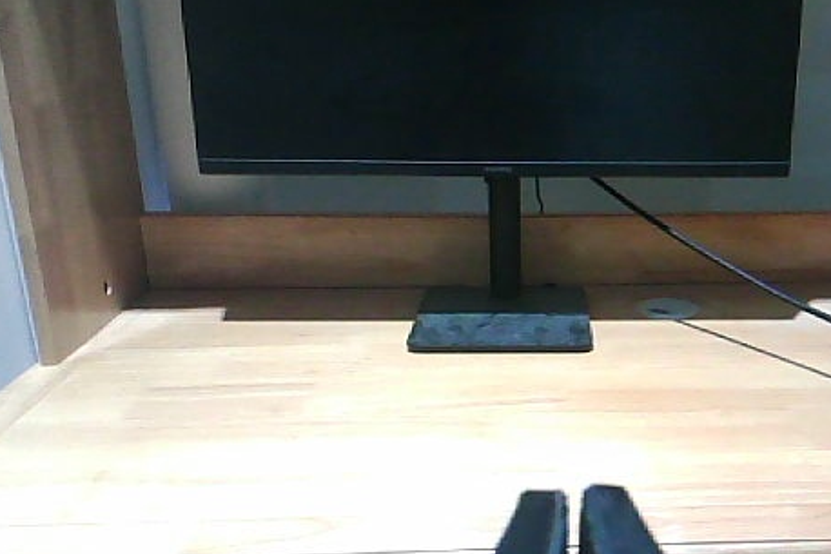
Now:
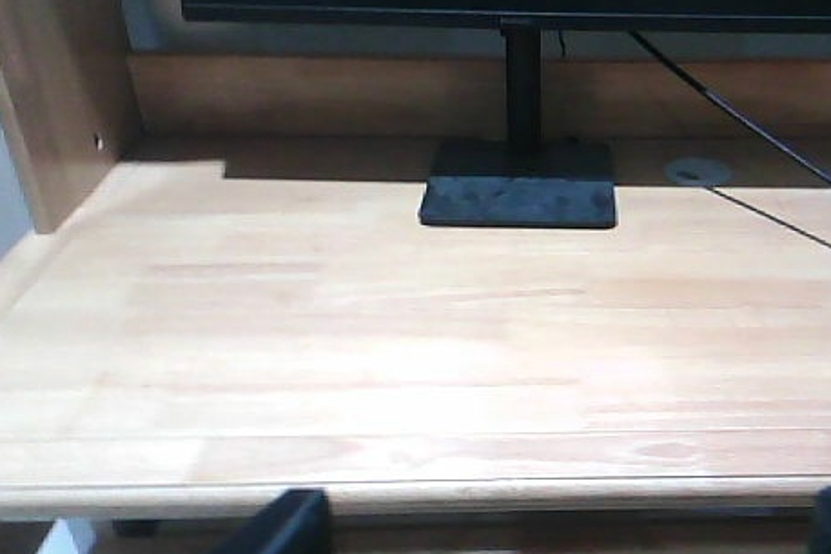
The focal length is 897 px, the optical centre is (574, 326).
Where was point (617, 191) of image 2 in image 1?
[593, 323]
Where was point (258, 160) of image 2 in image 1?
[257, 306]
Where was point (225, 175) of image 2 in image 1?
[225, 318]
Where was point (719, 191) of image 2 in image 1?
[688, 323]
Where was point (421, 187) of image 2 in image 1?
[409, 323]
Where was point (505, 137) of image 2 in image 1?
[488, 282]
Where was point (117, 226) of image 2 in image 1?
[120, 357]
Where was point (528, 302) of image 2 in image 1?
[510, 409]
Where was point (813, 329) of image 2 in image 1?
[780, 426]
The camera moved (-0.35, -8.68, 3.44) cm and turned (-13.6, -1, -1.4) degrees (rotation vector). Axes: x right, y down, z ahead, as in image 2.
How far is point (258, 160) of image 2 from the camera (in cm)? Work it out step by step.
In image 1: (257, 306)
Lens distortion: small
With the camera's turn undone = (257, 306) rotated by (13.6, 1, 1.4) degrees = (267, 81)
Disparity in y = 81 - 160 = -79 px
Pixels from centre = 81 - 326 = -245 px
Depth = (focal length * move down - pixels from centre * move ahead) / disparity = (897 * (-8.68) - (-245) * 3.44) / (-79) = (-7785.96 - (-842.8)) / (-79) = -6943.16 / (-79) = 87.9 cm
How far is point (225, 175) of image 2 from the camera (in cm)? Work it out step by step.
In image 1: (225, 318)
Lens distortion: small
With the camera's turn undone = (225, 318) rotated by (13.6, 1, 1.4) degrees = (235, 93)
Disparity in y = 93 - 175 = -82 px
Pixels from centre = 93 - 326 = -233 px
Depth = (focal length * move down - pixels from centre * move ahead) / disparity = (897 * (-8.68) - (-233) * 3.44) / (-82) = (-7785.96 - (-801.52)) / (-82) = -6984.44 / (-82) = 85.2 cm
